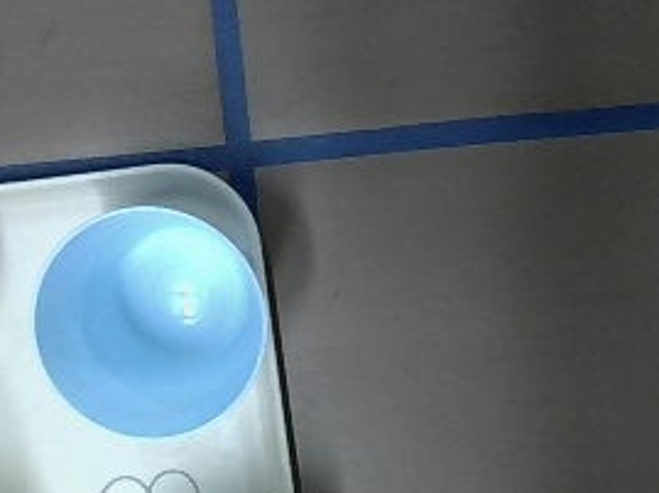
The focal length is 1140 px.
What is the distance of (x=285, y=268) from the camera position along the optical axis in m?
0.45

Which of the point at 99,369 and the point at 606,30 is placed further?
the point at 606,30

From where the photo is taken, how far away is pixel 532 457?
0.45 m

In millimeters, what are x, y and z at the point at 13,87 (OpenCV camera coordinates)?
(-122, -61, 440)

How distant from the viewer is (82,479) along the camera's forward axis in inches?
17.90

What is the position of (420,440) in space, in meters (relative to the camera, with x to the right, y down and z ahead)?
(0.036, 0.078, 0.453)

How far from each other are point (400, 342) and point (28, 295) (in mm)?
149

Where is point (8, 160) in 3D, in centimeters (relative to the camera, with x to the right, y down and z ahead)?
(-12.5, -3.3, 44.3)

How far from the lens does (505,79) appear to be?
438 mm

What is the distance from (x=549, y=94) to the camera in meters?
0.44

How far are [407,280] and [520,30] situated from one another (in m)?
0.10

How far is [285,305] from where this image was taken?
448 millimetres

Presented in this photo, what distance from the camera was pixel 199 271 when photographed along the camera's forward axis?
1.461 feet

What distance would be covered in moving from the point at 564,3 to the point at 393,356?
15.0 cm

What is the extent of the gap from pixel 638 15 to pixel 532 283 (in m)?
0.11

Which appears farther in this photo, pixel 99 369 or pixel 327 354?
pixel 327 354

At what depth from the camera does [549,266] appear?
0.45m

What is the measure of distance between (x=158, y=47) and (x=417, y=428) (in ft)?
0.59

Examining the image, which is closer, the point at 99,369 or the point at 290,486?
the point at 99,369

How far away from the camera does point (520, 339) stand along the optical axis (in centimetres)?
44.8

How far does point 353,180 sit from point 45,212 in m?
0.12
